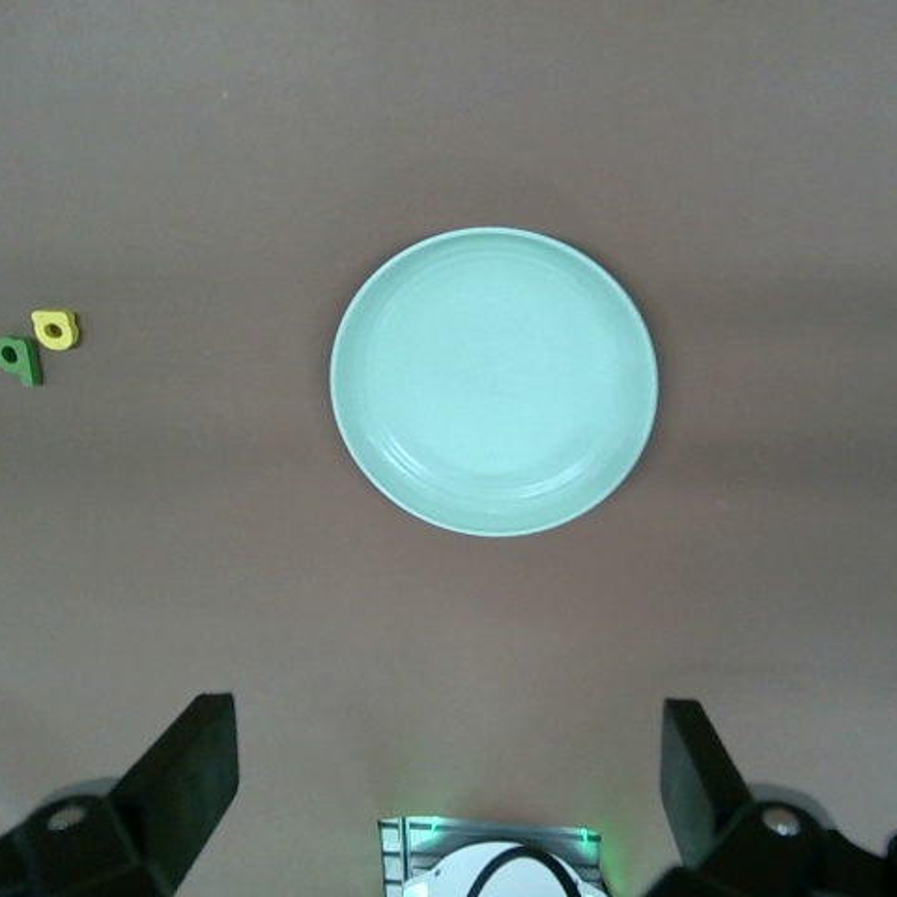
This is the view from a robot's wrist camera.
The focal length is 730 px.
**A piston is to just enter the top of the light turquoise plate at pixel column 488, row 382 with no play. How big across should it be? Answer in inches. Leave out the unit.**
7.4

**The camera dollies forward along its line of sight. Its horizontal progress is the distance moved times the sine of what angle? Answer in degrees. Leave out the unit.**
26

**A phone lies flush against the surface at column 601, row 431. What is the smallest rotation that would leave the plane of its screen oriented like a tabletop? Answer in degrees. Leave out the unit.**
22

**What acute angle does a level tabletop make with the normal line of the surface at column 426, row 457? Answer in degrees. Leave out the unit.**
82

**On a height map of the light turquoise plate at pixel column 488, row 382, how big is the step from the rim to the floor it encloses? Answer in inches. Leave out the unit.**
0.7

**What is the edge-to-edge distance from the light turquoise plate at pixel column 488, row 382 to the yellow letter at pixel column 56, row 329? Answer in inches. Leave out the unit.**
6.8

